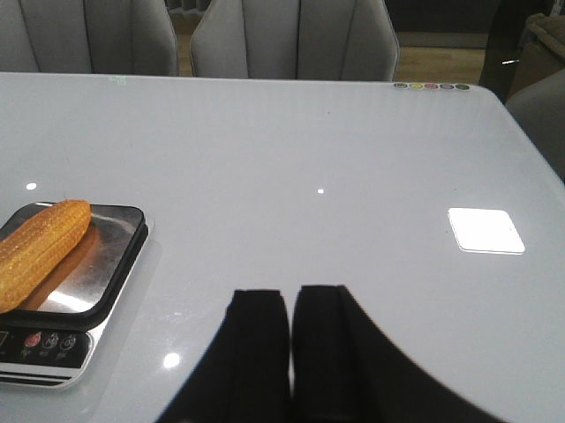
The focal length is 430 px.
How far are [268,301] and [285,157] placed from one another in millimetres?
515

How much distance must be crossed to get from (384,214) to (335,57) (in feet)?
2.15

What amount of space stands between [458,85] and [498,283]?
0.49 metres

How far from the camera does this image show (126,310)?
40.3 cm

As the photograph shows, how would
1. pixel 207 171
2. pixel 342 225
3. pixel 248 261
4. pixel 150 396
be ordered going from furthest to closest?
pixel 207 171 > pixel 342 225 > pixel 248 261 > pixel 150 396

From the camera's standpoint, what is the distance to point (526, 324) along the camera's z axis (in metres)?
0.39

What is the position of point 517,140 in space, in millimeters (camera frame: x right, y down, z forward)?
(352, -90, 650)

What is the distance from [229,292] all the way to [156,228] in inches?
5.11

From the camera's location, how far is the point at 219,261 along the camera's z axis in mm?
455

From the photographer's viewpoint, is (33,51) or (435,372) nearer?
(435,372)

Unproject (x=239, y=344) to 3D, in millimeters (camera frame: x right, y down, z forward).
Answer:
(-8, 30, 90)

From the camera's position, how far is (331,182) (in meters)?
0.57

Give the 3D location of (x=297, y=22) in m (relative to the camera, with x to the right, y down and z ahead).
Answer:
(0.044, -0.441, 1.077)

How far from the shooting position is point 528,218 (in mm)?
509

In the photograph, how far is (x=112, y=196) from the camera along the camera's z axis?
21.35 inches

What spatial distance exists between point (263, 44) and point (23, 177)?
2.246 feet

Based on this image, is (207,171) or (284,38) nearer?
(207,171)

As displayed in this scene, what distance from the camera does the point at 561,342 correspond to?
1.244ft

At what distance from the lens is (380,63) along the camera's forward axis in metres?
0.97

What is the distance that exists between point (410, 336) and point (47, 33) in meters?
1.12

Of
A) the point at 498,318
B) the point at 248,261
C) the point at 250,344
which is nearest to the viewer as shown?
the point at 250,344

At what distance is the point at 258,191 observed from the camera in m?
0.55

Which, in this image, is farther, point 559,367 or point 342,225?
point 342,225
